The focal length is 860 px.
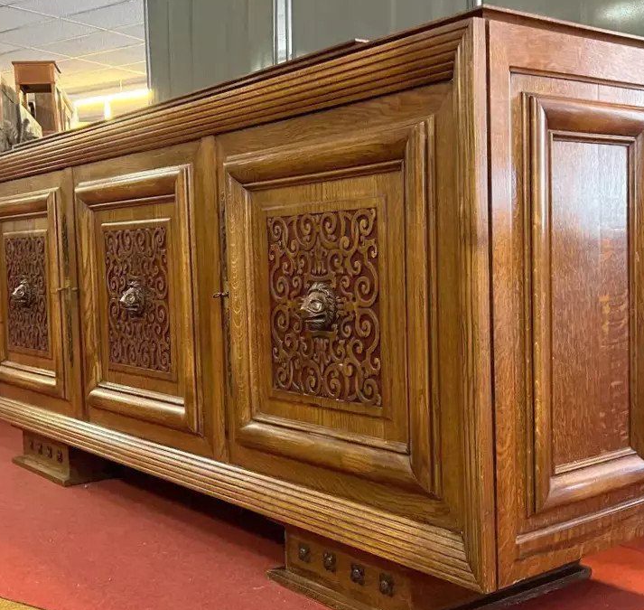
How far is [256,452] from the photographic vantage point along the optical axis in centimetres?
162

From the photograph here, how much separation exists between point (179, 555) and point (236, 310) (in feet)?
1.78

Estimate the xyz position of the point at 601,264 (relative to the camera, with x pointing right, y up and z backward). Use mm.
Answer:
(436, 63, -1344)

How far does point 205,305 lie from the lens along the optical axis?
1.73 metres

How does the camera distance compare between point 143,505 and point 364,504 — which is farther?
point 143,505

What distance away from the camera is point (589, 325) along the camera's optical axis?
4.37 ft

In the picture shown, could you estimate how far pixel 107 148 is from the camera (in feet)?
6.58

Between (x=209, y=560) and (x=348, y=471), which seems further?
(x=209, y=560)

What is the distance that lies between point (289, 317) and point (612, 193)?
58cm

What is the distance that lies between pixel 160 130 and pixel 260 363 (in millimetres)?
567

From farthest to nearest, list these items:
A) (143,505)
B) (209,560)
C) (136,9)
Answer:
(136,9) > (143,505) > (209,560)

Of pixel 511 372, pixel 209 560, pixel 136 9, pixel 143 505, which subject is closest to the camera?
pixel 511 372

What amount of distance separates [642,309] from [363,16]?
177 centimetres

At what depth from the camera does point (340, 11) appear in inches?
116

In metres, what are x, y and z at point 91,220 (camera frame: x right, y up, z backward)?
(-0.57, 0.21, -2.12)

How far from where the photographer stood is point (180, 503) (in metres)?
2.16

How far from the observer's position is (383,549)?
1.33 meters

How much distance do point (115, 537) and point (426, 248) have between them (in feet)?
3.57

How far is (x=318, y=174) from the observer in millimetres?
1433

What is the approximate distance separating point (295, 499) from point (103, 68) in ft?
27.3

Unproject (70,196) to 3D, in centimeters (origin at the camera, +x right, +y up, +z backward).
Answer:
(-64, 27, -219)

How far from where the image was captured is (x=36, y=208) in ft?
7.70

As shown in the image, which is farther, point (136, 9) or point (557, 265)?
point (136, 9)
